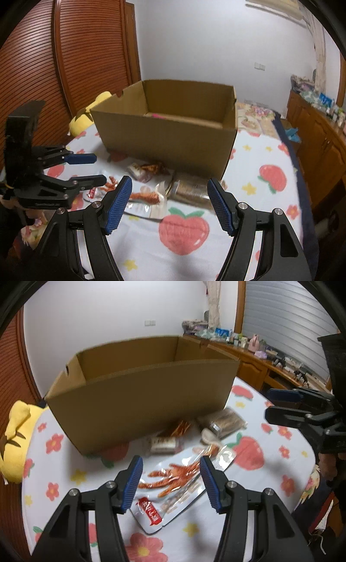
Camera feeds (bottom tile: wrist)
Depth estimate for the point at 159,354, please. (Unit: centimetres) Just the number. 36.8
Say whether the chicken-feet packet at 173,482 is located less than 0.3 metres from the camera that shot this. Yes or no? yes
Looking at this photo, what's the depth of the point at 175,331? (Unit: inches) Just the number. 72.3
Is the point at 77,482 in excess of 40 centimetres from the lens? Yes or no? no
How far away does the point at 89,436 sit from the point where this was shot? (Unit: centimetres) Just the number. 17.7
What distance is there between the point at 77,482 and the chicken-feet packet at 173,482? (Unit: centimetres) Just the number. 16.1
